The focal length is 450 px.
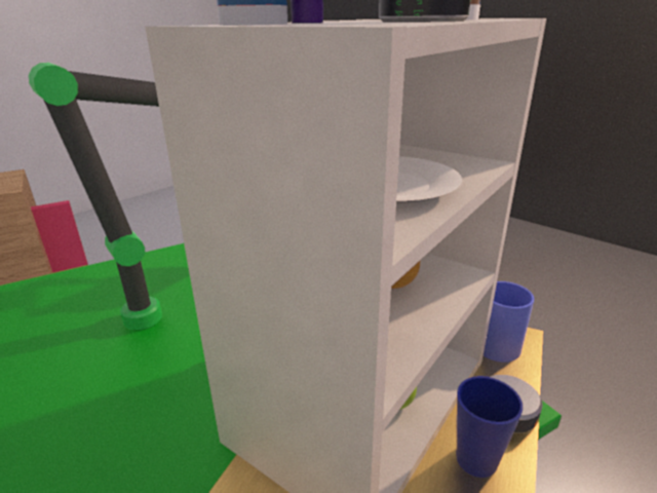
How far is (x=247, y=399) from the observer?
0.52m

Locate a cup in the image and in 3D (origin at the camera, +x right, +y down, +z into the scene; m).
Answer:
(482,434), at (0.179, 0.219, 0.519)

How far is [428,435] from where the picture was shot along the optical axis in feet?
1.97

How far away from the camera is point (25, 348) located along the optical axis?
0.80 m

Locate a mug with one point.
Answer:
(508, 321)

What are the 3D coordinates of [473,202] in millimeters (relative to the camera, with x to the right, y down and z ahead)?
(154, -46, 473)

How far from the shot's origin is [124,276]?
79.9 centimetres

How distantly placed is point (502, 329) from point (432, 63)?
16.62 inches

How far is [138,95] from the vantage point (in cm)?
73.5

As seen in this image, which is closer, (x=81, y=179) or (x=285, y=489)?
(x=285, y=489)

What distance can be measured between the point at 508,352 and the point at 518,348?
0.065 feet

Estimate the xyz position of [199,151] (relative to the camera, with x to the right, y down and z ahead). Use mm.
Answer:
(-115, -85, 400)

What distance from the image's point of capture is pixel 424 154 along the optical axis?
61.5 cm

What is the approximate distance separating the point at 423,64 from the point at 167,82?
35.4 centimetres

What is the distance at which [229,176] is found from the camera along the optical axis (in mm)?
388

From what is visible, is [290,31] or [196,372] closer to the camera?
[290,31]

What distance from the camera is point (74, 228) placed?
7.772ft

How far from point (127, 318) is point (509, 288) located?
0.69 meters

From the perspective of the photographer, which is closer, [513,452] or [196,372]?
[513,452]
